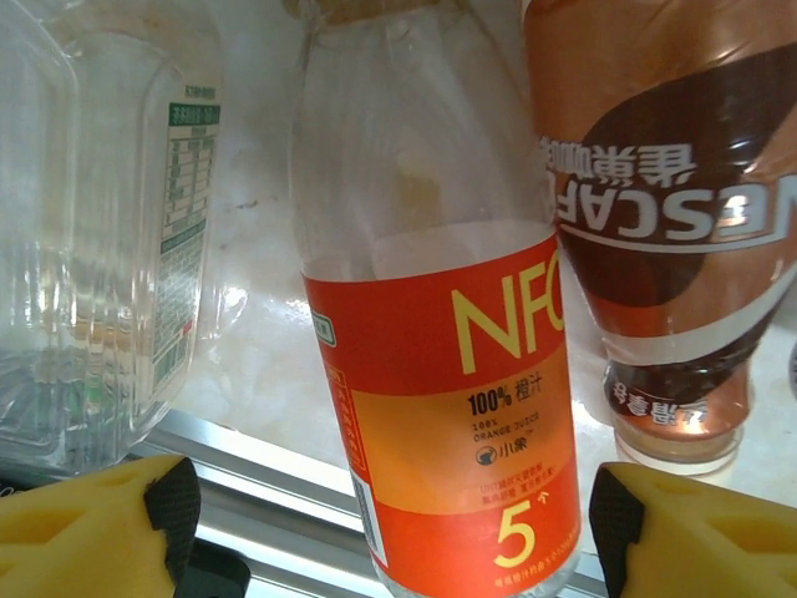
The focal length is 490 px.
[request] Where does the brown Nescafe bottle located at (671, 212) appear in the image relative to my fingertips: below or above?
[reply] Above.
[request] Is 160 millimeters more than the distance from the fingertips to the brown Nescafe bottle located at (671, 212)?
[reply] Yes.
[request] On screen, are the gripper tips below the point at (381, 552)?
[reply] No.
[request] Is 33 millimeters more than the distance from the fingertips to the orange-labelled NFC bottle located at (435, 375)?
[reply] Yes.
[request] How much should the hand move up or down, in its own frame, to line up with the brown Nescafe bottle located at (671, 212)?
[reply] Up: 48 millimeters.
